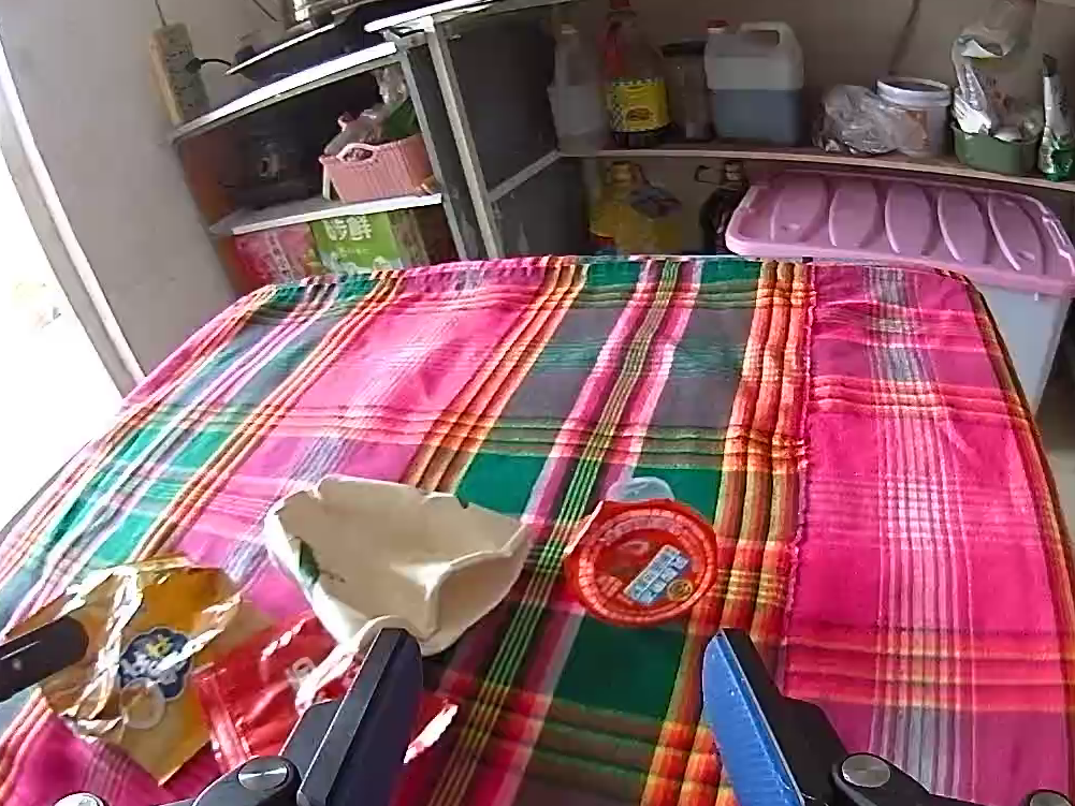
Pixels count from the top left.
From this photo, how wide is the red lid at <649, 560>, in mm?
Somewhere near 48 millimetres.

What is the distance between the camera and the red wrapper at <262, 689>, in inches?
It's roughly 8.5 inches from the lens.

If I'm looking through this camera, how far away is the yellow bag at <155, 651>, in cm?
22.5 centimetres.

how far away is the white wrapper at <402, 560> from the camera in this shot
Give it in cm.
The white wrapper at <402, 560> sits about 22.9 centimetres away.

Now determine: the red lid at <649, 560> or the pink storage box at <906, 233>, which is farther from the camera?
The pink storage box, it's more distant.

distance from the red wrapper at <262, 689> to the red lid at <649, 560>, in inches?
roughly 5.7 inches

